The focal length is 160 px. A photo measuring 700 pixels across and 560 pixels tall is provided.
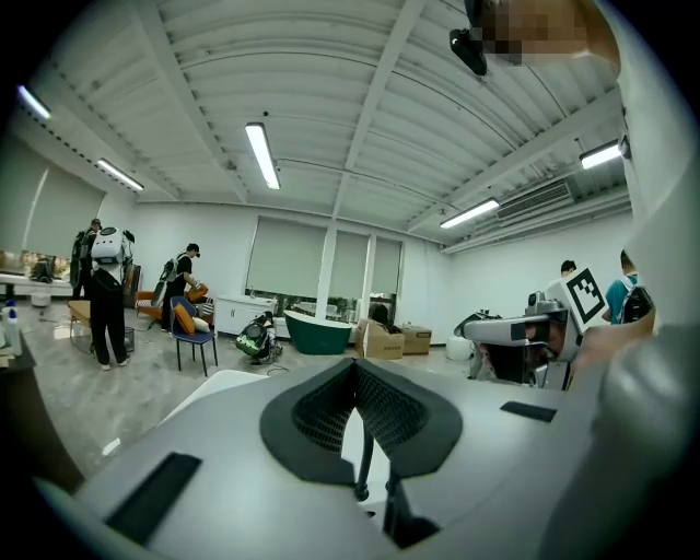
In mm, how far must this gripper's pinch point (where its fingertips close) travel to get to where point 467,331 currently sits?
142

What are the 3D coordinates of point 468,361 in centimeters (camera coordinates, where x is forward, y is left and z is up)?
(273.8, -237.2, -167.6)

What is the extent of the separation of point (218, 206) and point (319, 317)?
3360mm

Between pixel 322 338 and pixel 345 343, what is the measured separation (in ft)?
1.468

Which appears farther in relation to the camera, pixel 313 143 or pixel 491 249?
pixel 491 249

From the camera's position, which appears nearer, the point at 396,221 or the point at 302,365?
the point at 302,365

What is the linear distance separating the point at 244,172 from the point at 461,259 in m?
5.035

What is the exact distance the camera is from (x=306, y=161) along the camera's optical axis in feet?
6.575

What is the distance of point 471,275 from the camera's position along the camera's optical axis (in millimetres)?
3442

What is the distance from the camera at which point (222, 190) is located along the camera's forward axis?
2.653 meters

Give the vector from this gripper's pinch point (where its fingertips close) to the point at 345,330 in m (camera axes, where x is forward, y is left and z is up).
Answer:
(2.651, 0.124, -0.837)

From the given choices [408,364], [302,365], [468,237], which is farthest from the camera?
[468,237]

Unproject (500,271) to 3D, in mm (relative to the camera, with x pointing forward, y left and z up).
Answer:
(2718, -3052, 153)

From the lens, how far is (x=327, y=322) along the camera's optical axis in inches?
118.33

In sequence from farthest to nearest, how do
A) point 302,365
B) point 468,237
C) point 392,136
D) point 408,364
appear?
point 468,237
point 408,364
point 302,365
point 392,136

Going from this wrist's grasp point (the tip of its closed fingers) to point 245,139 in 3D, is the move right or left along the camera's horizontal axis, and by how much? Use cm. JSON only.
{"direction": "left", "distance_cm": 135.9}

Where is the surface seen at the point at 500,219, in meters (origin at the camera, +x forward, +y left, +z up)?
(2.151, -2.523, 1.021)

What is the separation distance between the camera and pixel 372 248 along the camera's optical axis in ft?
12.109

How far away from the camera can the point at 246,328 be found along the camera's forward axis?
181.0cm

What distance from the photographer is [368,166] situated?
6.638ft

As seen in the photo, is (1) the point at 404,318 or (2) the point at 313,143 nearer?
(2) the point at 313,143

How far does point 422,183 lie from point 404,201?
605 mm

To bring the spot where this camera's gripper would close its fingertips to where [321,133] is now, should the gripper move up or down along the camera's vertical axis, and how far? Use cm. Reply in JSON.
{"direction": "up", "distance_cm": 173.0}

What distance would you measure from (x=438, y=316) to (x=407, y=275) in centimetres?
139.1

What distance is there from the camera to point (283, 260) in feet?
10.866

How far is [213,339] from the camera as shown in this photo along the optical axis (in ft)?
5.191

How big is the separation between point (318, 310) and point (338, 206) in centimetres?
207.9
